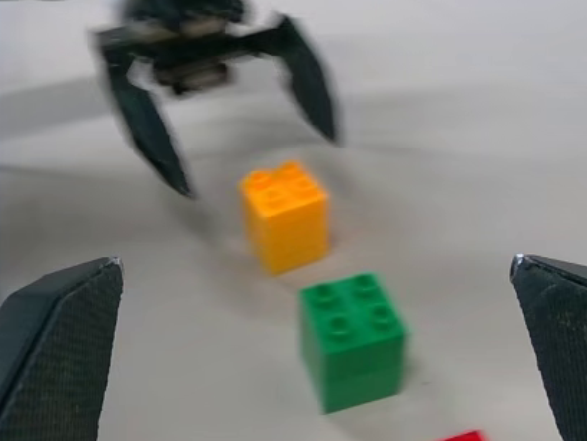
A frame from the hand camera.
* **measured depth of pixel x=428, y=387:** 213 millimeters
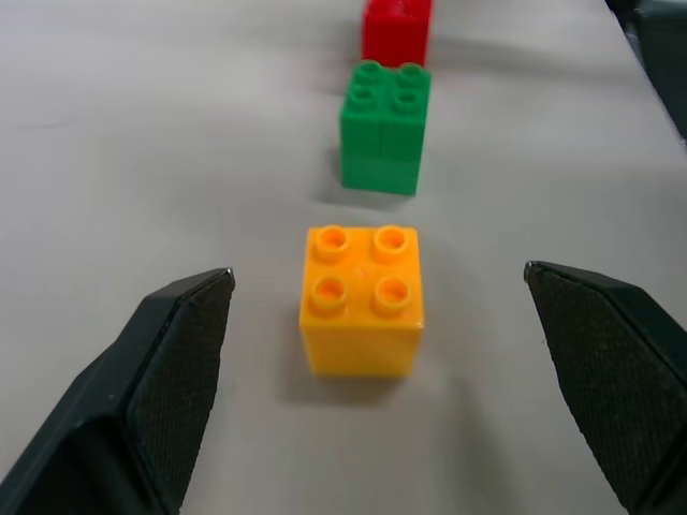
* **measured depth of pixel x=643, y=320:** 67 millimeters
